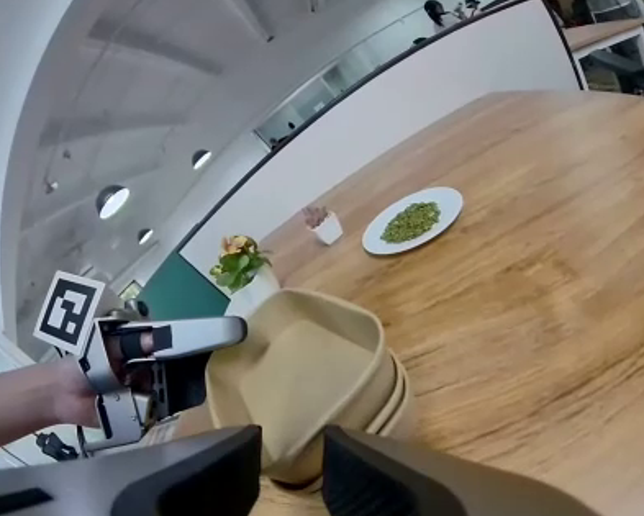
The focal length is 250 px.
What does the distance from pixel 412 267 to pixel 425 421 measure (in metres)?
0.18

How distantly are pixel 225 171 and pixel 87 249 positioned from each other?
3.68m

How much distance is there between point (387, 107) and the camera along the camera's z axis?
0.78m

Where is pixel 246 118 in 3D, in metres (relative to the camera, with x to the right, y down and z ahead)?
(-1.693, -3.341, 5.463)

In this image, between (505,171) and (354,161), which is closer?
(505,171)

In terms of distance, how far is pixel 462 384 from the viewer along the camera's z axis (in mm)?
151

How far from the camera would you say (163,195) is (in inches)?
217.02

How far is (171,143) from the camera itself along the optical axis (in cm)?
472.6

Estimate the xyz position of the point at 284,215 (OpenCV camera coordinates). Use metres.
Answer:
(-0.145, -0.168, 0.963)

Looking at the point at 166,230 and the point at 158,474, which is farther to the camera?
the point at 166,230

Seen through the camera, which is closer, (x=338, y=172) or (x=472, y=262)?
(x=472, y=262)

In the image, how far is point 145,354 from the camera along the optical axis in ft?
0.53

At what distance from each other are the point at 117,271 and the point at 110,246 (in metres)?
0.64

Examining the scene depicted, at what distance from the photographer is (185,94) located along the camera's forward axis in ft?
13.20

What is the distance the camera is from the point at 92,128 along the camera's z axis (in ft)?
8.89

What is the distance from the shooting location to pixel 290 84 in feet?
17.75

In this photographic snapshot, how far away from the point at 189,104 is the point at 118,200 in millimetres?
2811
